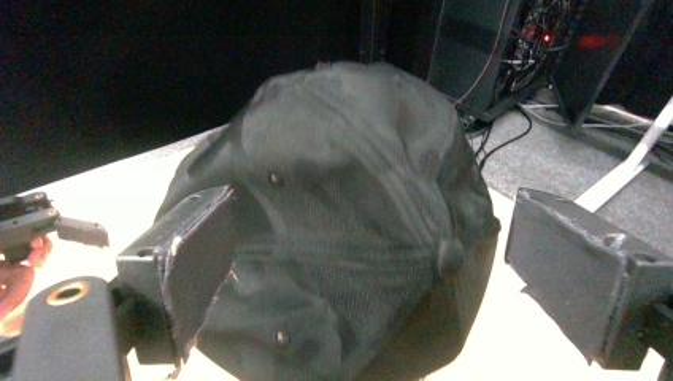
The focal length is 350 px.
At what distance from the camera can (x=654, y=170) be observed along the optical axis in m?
1.41

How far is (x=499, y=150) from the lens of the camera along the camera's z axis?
1.54 meters

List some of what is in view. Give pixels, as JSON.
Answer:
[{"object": "cap", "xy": [342, 197]}]

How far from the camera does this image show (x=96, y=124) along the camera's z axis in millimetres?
1111

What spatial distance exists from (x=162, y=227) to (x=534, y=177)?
5.170 feet

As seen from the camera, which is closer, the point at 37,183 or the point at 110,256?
the point at 110,256

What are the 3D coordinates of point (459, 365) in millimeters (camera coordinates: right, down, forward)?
(110, 156, 305)

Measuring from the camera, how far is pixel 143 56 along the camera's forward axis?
3.480 feet

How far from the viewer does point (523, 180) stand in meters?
1.39

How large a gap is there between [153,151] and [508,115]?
164.6 cm

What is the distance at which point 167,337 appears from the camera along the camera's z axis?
2.59 inches

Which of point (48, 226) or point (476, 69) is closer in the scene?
point (48, 226)

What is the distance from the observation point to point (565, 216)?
7.5cm

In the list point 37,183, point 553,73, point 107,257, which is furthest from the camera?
point 553,73

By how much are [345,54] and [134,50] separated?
80.1 centimetres

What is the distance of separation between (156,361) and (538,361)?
1.134 feet

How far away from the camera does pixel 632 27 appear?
114.1 cm

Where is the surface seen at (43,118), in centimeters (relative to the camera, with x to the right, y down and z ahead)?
(-87.5, -21.5, 102.5)
